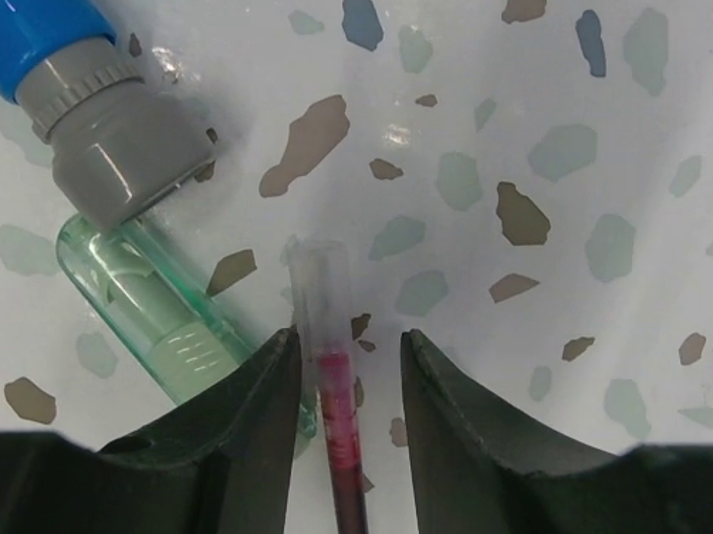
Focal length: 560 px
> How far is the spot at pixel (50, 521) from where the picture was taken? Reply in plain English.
Looks like 0.03 m.
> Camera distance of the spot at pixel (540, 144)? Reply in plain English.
I'd say 0.15 m.
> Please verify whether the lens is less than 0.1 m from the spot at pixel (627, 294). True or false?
False
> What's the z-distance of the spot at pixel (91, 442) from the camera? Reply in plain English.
Maybe 0.16 m.
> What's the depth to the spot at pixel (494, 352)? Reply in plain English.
Looks like 0.16 m.
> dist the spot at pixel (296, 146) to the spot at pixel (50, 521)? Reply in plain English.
approx 0.12 m
